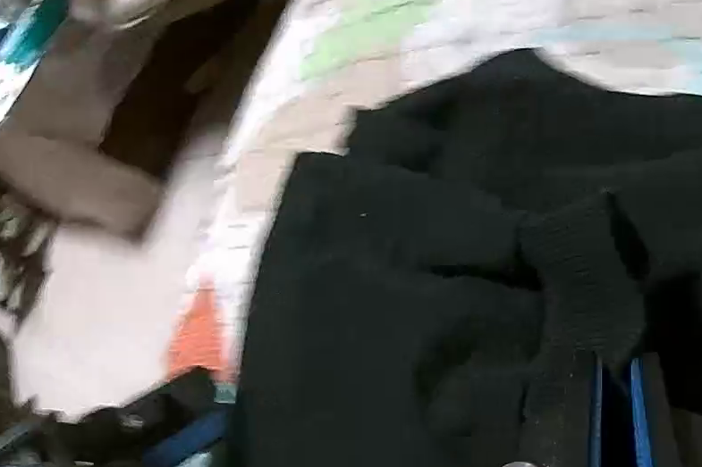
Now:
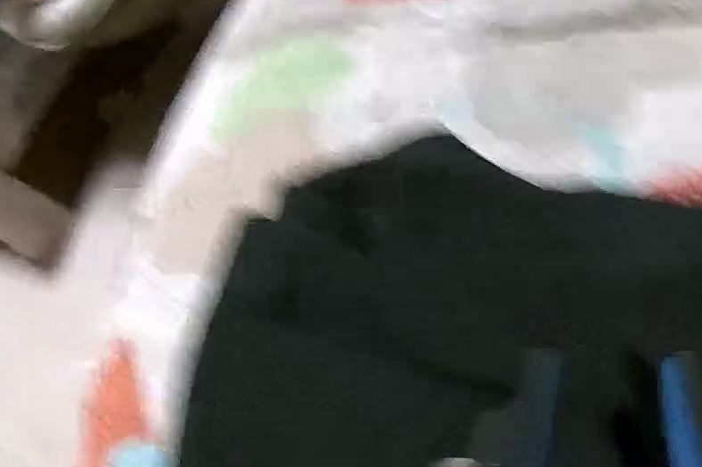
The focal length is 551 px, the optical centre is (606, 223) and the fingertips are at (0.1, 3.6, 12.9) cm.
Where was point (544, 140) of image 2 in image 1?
[636, 59]
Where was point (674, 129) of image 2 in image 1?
out of view
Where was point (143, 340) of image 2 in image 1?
[222, 280]
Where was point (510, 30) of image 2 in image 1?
out of view
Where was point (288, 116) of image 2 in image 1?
[375, 57]
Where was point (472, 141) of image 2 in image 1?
[557, 59]
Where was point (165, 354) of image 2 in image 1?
[240, 291]
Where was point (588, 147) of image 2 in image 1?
[684, 65]
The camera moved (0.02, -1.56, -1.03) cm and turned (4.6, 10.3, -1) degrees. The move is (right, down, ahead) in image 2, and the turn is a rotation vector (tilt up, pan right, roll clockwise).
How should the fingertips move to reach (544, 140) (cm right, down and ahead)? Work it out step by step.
In image 1: (636, 59)
Lens distortion: too large to triangulate
Depth by eye ≈ 25.1 cm
Right of the camera = (x - centre x) × depth / focal length = (544 - 606) × 25.1 / 551 = -2.8 cm
Down from the camera = (y - centre y) × depth / focal length = (140 - 223) × 25.1 / 551 = -3.8 cm
From the fingertips = (right, down, depth) - fingertips = (-2.8, -3.8, 25.1) - (0.1, 3.6, 12.9) = (-2.9, -7.4, 12.2) cm
Between the fingers? no
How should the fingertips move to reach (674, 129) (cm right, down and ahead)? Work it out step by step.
In image 1: out of view, so can't triangulate
Depth by eye ≈ 24.7 cm
Right of the camera = (x - centre x) × depth / focal length = (674 - 606) × 24.7 / 551 = 3.0 cm
Down from the camera = (y - centre y) × depth / focal length = (129 - 223) × 24.7 / 551 = -4.2 cm
From the fingertips = (right, down, depth) - fingertips = (3.0, -4.2, 24.7) - (0.1, 3.6, 12.9) = (2.9, -7.8, 11.8) cm
Between the fingers? no
